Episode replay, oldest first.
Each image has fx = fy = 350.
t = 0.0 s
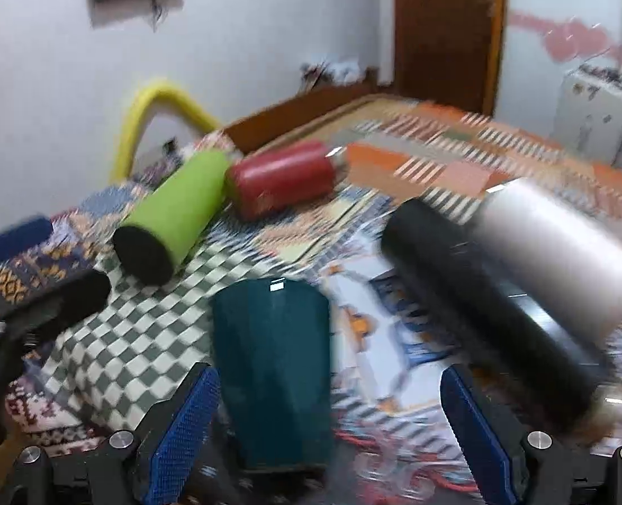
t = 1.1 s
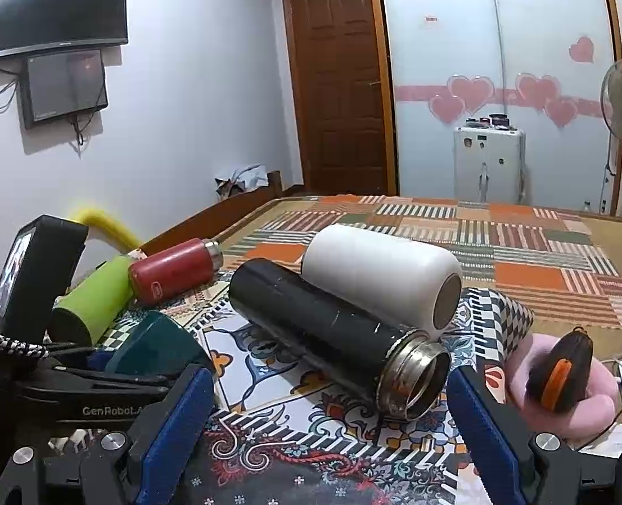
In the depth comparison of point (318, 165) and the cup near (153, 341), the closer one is the cup near (153, 341).
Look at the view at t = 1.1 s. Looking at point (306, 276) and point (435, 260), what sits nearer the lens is point (435, 260).
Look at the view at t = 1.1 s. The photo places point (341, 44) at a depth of 98.9 inches.
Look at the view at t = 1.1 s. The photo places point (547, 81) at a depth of 60.4 inches.
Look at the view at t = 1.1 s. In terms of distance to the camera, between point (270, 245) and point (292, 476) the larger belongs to point (270, 245).
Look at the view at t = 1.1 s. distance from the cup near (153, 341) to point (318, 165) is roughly 117.1 inches
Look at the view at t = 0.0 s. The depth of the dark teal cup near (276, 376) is 5.6 inches.
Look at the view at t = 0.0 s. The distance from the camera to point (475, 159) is 34.5 inches.
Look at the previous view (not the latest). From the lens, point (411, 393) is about 7.7 inches away.
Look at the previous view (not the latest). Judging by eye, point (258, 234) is 13.5 inches from the camera.
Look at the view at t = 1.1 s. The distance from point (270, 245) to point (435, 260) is 33.5 inches.
